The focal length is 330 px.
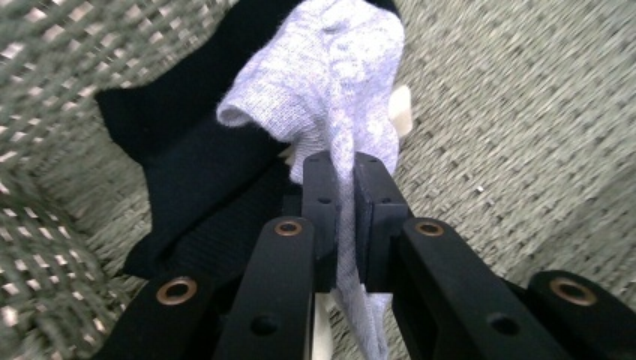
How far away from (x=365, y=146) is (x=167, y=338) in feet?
0.332

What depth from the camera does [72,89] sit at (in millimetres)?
148

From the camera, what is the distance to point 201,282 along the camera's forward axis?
2.43 inches

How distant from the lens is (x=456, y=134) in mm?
185

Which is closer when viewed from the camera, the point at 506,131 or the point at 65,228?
the point at 65,228

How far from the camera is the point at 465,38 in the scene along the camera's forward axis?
7.46 inches

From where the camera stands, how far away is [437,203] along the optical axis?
0.182 m

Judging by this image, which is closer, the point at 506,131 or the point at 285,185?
the point at 285,185

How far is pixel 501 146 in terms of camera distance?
0.608 ft

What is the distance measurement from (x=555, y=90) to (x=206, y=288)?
0.218m

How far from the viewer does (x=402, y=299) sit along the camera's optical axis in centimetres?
7.9

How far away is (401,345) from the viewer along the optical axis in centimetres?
17.5

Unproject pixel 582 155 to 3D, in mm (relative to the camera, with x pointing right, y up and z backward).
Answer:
(153, 15, -187)

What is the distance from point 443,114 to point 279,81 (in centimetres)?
11.5

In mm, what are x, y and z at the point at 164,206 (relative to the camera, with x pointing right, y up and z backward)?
(-75, -13, -158)

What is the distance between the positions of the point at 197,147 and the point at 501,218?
0.169 m

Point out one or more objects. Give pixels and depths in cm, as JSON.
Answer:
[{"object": "black sock", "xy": [195, 165], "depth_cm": 15.9}, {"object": "grey sock", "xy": [330, 83], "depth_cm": 10.9}]

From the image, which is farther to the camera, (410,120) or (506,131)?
(506,131)
